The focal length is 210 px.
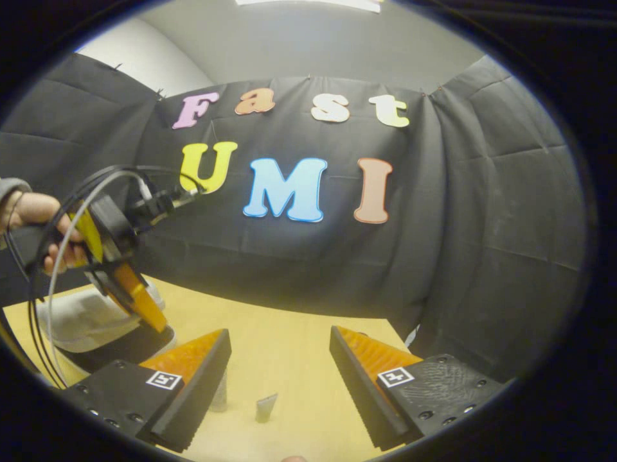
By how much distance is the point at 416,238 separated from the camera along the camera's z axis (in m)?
0.76

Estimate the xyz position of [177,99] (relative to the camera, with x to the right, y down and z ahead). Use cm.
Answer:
(-79.7, -99.4, 85.9)

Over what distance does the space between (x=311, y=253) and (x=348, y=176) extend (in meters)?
0.37

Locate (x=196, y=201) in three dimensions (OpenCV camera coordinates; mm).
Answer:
(-490, -152, 808)

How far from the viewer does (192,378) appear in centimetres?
6.2

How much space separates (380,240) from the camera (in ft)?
2.50

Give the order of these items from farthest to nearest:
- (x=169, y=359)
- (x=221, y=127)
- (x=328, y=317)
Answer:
(x=221, y=127)
(x=328, y=317)
(x=169, y=359)

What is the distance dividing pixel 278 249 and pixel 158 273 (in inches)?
25.34

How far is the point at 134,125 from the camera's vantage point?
2.543 feet

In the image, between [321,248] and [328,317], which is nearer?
[328,317]

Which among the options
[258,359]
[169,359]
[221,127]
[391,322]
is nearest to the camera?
[169,359]

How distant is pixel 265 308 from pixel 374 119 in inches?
40.12

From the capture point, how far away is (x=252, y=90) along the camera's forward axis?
83.5 cm

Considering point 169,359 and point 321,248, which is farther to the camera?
point 321,248

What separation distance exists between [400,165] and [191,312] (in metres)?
1.00

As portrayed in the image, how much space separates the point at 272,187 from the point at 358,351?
76.5 cm

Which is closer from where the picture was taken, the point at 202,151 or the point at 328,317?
the point at 328,317

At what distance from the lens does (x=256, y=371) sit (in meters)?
0.34

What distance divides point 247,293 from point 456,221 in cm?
92.6

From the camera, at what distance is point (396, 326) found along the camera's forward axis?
0.74 metres

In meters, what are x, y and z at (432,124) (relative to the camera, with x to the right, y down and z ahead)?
(0.669, -0.621, 0.777)

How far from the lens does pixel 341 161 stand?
78.7 cm

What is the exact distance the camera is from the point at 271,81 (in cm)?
83.4
